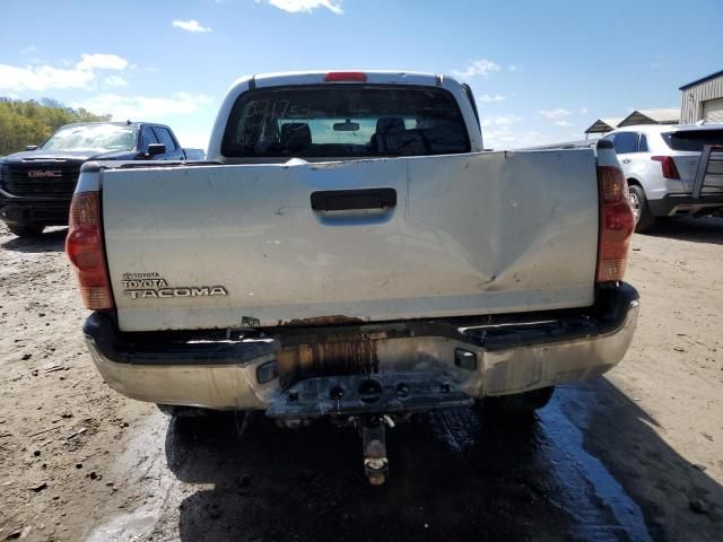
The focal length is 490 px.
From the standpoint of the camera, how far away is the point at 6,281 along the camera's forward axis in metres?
6.80

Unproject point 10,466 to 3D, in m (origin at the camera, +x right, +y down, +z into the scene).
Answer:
(-1.98, 1.11, 2.78)

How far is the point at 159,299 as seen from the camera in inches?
81.9

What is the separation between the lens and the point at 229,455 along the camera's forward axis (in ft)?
9.22

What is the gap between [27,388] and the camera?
3.71 metres

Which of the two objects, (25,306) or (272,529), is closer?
(272,529)

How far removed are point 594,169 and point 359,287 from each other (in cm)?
114

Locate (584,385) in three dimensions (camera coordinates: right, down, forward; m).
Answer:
(1.64, 0.84, 3.61)

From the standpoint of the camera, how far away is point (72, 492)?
2.54 meters

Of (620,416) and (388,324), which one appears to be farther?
(620,416)

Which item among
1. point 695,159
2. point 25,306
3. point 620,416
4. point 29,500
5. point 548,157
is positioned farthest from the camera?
point 695,159

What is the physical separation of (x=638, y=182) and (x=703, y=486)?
7890mm

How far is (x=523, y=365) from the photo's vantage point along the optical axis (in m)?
2.13

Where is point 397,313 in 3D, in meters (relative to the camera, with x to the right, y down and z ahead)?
(0.16, 0.19, 2.15)

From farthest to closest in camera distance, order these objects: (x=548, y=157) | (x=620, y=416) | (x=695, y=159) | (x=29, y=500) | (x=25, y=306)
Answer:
(x=695, y=159), (x=25, y=306), (x=620, y=416), (x=29, y=500), (x=548, y=157)

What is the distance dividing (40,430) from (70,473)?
645 millimetres

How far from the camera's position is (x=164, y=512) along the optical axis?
2.38 m

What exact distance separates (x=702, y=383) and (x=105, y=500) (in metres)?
3.96

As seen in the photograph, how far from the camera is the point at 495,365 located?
210cm

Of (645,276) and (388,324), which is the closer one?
(388,324)

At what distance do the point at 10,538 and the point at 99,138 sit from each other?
378 inches

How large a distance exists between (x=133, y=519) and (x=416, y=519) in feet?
4.40

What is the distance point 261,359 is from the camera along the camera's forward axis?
2.04 meters
